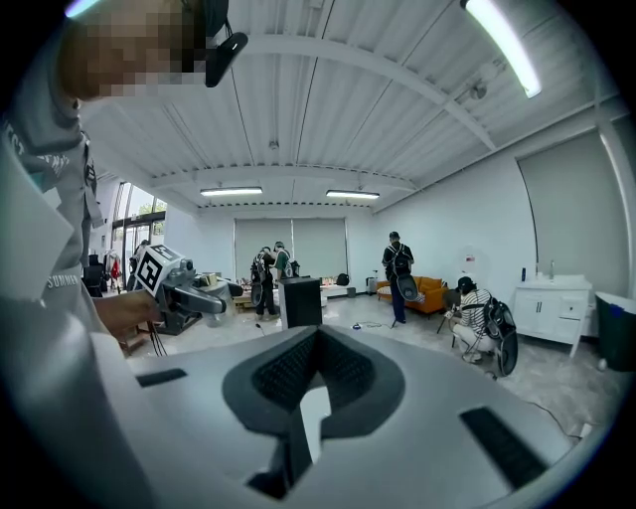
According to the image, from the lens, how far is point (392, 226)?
13.114 ft

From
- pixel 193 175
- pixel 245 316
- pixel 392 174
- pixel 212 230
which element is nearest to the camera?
pixel 193 175

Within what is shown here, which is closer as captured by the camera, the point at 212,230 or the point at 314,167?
the point at 314,167

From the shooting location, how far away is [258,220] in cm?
424.6

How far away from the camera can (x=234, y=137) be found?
1515 mm

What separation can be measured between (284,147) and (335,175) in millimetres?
1008

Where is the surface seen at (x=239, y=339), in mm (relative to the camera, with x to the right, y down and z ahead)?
(-1261, 1374, 2063)

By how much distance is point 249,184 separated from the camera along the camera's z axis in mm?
2846

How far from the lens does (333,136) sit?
1.711 meters

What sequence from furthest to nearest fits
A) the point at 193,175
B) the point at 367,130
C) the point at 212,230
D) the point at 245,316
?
1. the point at 212,230
2. the point at 245,316
3. the point at 193,175
4. the point at 367,130

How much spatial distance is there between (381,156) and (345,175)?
0.702 meters

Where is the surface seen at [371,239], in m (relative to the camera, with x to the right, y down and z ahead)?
(1.711, -0.479, 4.749)

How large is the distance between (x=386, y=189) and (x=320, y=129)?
8.108 ft

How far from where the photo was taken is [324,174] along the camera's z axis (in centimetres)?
244.7

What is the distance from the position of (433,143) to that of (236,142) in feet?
9.357

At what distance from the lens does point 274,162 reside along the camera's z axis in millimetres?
2202

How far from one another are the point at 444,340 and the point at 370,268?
3.235 metres

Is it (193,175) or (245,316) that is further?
(245,316)

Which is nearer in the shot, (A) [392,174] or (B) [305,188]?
(A) [392,174]

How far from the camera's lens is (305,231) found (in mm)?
4486

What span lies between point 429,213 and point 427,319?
7.187 feet

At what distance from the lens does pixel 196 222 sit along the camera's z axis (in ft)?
12.200

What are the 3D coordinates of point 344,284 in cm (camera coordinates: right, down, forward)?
(77.7, 94.4, 447.7)
